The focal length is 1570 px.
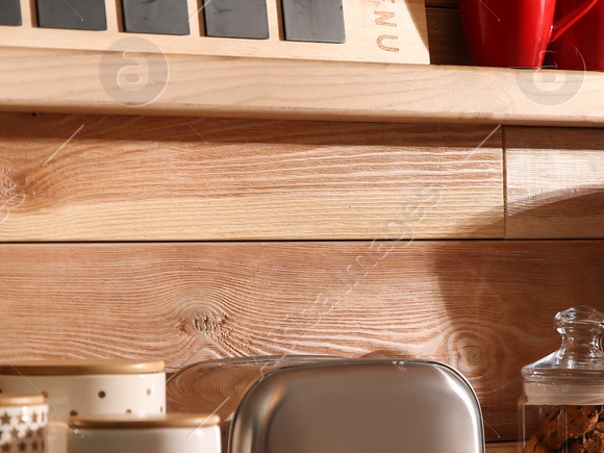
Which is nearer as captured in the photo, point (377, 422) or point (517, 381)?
point (377, 422)

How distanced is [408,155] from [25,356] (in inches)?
17.0

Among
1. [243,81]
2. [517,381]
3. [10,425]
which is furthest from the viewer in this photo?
[517,381]

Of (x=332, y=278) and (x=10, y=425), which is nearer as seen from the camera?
(x=10, y=425)

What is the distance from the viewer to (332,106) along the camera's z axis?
137cm

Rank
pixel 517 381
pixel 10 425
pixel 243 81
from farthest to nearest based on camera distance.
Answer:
pixel 517 381 > pixel 243 81 > pixel 10 425

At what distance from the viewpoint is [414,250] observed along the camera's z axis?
1542mm

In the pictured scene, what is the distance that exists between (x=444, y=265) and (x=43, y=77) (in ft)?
1.56

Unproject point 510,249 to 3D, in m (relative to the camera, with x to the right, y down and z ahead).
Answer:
(0.21, 0.02, 1.59)

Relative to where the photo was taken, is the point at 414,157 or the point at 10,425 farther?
the point at 414,157

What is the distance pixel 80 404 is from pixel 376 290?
39 cm

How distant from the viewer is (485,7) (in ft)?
4.88

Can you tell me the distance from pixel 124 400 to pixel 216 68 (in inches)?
11.6

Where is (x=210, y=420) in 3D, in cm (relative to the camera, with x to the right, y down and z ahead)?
(-7, 14, 112)

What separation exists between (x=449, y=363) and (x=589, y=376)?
0.62ft

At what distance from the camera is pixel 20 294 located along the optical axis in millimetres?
1368

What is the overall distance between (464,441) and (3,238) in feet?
1.42

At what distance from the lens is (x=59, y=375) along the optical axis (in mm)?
1227

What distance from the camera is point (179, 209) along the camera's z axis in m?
1.44

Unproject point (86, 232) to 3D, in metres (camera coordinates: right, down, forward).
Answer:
(-0.19, 0.01, 1.40)

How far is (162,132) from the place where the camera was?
1434mm

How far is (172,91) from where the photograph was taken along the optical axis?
1.32 metres

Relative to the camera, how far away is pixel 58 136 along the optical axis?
139 centimetres
